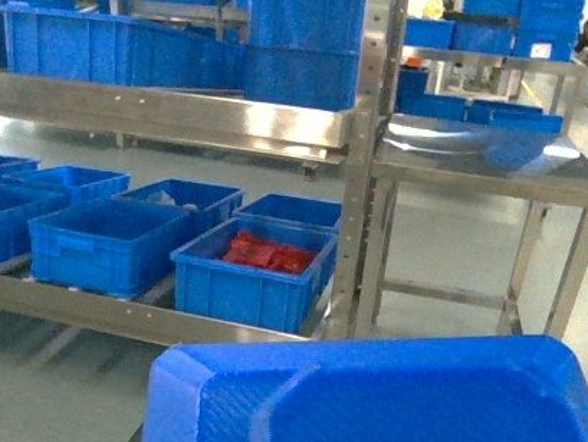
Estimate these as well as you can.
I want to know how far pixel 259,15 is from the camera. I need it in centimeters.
161.0 cm
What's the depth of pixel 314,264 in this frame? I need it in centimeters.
146.9 cm
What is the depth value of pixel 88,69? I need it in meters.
1.354 m
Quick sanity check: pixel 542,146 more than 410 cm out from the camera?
No
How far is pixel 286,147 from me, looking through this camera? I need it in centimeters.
122.2 cm
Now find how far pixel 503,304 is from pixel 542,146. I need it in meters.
0.623 m
